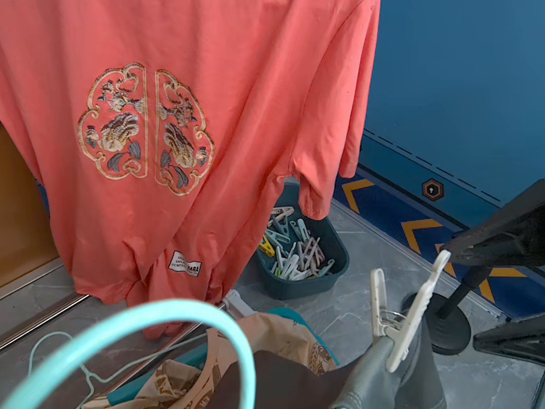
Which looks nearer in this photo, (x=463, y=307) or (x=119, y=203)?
(x=119, y=203)

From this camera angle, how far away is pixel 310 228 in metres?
0.757

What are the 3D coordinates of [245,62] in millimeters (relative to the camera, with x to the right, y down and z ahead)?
(-27, -120, 334)

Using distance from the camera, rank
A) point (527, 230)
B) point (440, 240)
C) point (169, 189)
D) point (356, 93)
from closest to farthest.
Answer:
point (527, 230)
point (356, 93)
point (169, 189)
point (440, 240)

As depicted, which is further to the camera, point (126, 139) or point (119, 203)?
point (119, 203)

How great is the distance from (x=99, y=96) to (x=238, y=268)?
28.3 cm

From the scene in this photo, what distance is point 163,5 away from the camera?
30.9 cm

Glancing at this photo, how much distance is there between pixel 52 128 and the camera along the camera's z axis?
14.87 inches

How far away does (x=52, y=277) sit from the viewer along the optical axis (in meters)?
0.594

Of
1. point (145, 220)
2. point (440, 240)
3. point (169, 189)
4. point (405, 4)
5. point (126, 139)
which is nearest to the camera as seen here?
point (126, 139)

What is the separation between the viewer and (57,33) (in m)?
0.320

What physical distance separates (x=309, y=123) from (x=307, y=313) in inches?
14.47

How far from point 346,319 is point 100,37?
0.536 m

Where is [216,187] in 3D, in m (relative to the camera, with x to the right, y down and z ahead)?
(-0.066, -0.017, 0.411)

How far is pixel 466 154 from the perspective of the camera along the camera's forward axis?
0.702m

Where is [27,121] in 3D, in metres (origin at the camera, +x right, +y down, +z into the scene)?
(-0.266, -0.084, 0.370)

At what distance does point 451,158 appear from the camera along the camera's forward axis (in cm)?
72.2

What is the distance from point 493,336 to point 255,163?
0.867ft

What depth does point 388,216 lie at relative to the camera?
0.866 meters

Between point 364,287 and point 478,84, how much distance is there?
1.246 feet

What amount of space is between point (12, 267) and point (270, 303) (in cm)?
45.6

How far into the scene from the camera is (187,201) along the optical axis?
0.423 m

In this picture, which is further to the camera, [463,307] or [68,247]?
[463,307]
